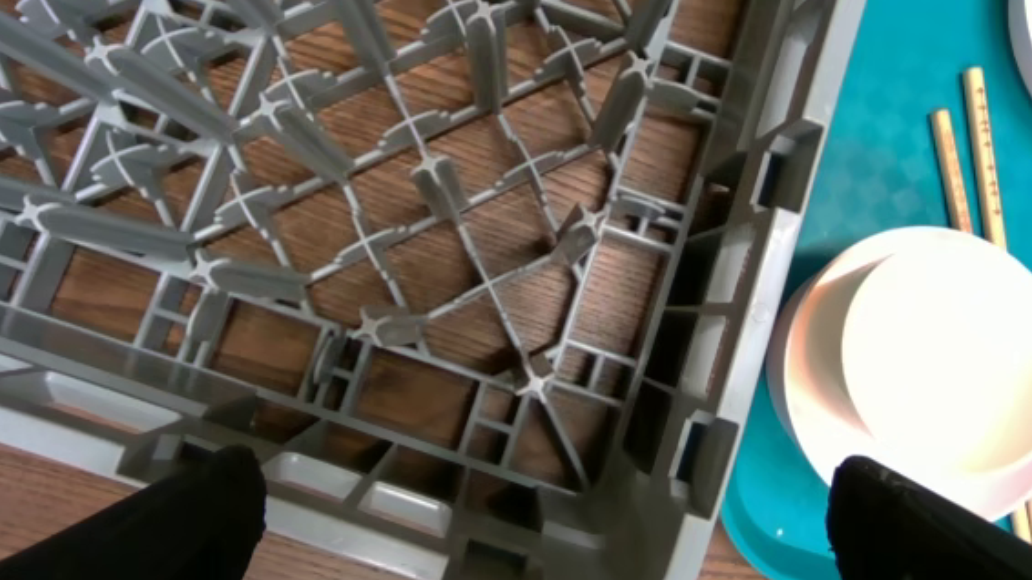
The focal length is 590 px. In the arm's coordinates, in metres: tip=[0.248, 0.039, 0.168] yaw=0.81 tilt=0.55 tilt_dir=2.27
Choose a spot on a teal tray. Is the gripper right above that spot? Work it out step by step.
Teal tray: at (934, 31)
Where the gripper would land: (519, 383)
Error right in the image ≈ 0.204 m
Error up in the image ≈ 0.172 m
Image right, in the arm's axes = (cos(yaw), sin(yaw)) = (cos(0.81), sin(0.81)) = (0.689, 0.724)
Image up, in the arm's axes = (-sin(yaw), cos(yaw)) = (-0.724, 0.689)
Move = error right × image right + error up × image up = 0.204 × (0.689, 0.724) + 0.172 × (-0.724, 0.689) = (0.016, 0.266) m
Goal = tip + move = (0.248, 0.039) + (0.016, 0.266) = (0.264, 0.305) m
Length of the move = √(0.016² + 0.266²) = 0.266 m
Lined up (within 0.02 m)? 0.266 ≥ 0.02, so no
